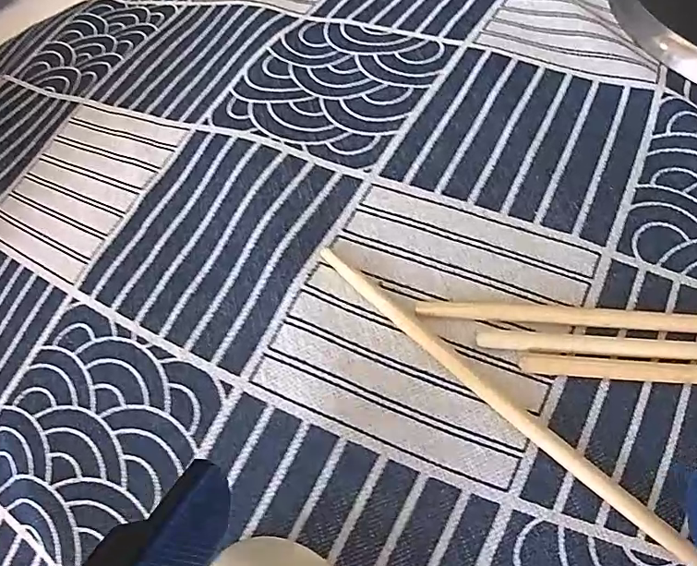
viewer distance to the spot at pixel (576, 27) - 19.5 centimetres.
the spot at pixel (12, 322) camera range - 17.5 centimetres.
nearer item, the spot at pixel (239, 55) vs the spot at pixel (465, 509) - The spot at pixel (465, 509).
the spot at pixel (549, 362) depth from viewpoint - 13.1 centimetres.
